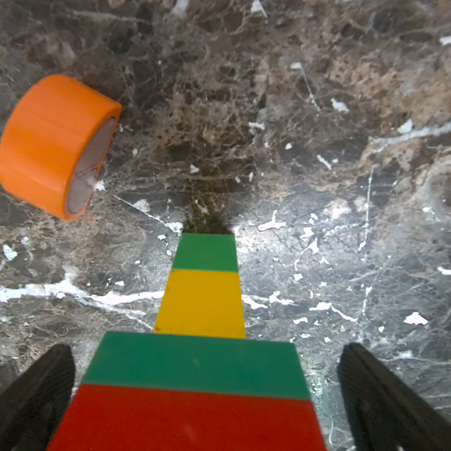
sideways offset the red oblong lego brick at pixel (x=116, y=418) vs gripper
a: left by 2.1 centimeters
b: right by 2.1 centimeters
a: left by 2.1 centimeters
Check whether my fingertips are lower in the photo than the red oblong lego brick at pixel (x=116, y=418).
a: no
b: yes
a: no
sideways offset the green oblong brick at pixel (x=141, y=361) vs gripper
left by 1.8 centimeters
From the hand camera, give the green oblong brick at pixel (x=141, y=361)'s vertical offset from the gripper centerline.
up by 1.3 centimeters
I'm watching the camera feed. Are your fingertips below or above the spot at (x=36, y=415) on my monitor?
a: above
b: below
a: above
